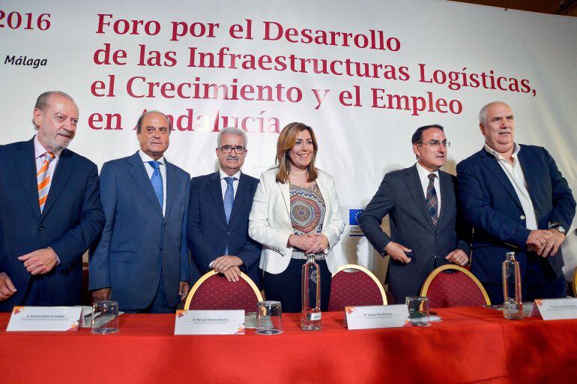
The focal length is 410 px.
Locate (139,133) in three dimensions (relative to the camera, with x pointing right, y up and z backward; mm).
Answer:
(-959, 377, -2611)

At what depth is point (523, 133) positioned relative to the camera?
3.68 m

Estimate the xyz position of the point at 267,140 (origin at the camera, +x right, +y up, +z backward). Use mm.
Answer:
(-173, 415, -3293)

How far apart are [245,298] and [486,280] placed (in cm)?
144

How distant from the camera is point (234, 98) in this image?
3285 millimetres

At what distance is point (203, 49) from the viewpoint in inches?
130

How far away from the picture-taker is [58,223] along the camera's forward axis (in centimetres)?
209

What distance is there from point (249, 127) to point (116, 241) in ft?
4.61

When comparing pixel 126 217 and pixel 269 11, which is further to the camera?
pixel 269 11

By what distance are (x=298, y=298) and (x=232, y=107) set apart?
175 centimetres

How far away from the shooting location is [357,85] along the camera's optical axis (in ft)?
11.3

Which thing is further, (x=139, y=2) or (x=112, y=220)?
(x=139, y=2)

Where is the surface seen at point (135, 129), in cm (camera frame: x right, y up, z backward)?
(-119, 49, -316)

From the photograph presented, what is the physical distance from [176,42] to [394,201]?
7.02 feet

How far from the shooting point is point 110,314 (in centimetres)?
130

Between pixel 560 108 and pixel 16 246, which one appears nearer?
pixel 16 246

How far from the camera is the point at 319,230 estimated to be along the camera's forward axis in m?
2.26

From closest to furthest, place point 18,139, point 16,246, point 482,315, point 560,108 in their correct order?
point 482,315
point 16,246
point 18,139
point 560,108

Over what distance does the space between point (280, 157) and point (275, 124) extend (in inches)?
38.2

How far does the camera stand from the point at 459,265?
7.70 ft

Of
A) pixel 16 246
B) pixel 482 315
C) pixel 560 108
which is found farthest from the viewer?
pixel 560 108

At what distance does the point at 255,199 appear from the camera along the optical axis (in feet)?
7.66

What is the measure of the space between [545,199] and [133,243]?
2.46 meters
